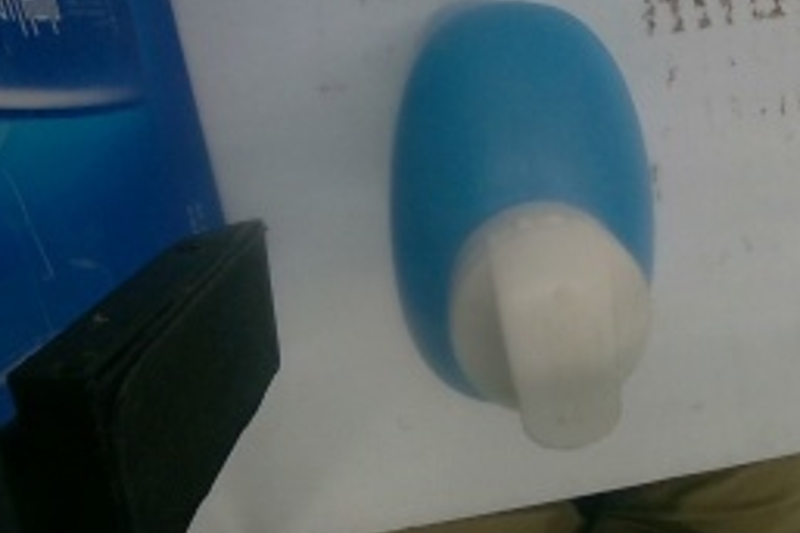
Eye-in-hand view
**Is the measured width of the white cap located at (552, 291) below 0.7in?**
No

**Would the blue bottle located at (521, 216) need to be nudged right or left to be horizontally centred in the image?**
Left

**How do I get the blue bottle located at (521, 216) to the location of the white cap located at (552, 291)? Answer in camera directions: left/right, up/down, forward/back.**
0.2in right / 0.4in down / 0.4in back

